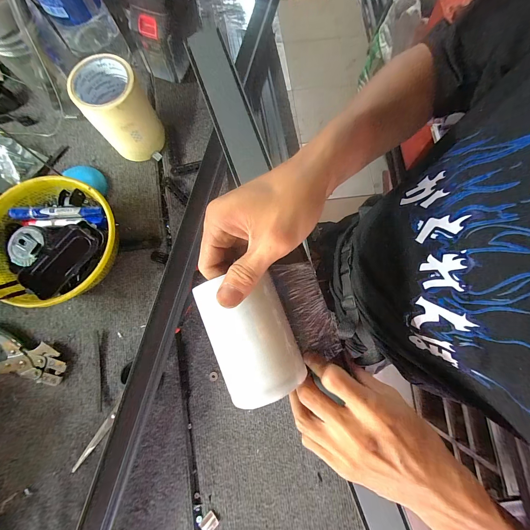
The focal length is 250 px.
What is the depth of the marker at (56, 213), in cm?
39.3
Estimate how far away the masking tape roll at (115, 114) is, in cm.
40.7
